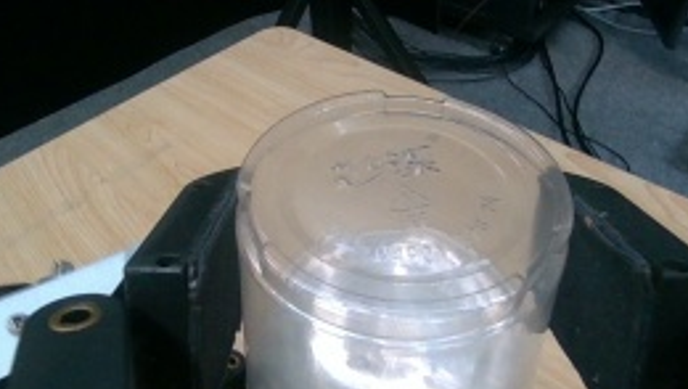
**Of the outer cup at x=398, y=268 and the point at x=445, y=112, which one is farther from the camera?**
The point at x=445, y=112

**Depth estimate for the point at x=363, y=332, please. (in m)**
0.075 m

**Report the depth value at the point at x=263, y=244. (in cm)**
8.0 cm

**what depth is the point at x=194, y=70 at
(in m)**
0.521 m

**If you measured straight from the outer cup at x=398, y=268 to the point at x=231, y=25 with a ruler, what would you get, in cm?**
162.4 cm

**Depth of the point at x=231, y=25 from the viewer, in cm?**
159.4 cm

